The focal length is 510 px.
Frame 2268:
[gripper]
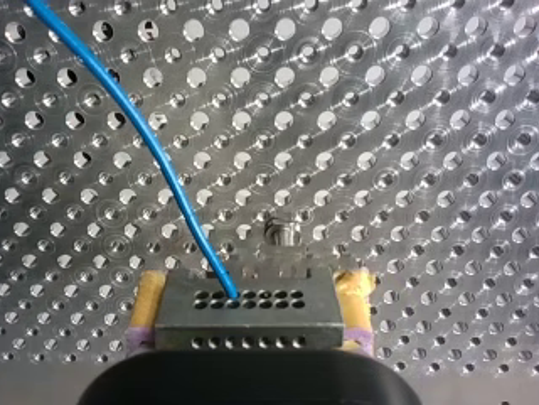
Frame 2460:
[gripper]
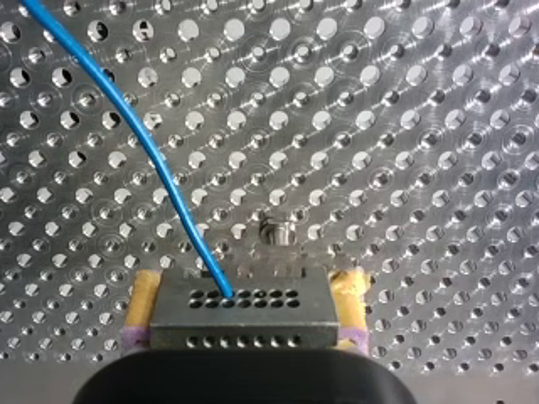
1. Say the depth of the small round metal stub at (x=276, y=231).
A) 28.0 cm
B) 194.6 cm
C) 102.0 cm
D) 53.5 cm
A
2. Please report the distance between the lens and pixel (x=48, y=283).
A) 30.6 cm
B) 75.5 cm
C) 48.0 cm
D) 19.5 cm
A
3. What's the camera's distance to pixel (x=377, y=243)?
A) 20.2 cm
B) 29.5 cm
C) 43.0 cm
B
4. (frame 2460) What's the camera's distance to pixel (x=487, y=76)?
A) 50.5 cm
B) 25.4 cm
B
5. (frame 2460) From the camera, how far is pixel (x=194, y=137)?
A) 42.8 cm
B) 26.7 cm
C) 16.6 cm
B
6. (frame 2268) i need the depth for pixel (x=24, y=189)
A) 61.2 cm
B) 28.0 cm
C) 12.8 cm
B
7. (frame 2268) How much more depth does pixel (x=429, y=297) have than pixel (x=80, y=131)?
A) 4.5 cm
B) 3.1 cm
A
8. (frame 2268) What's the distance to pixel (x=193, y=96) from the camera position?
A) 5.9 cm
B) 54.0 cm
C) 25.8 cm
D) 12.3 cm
C
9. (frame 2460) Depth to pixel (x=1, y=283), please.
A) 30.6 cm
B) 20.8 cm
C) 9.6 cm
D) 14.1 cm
A
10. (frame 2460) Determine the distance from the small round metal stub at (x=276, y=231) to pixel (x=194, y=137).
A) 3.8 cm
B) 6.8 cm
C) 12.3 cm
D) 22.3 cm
B
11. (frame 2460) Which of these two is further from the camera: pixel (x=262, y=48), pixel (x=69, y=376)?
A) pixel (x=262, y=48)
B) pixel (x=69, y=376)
B
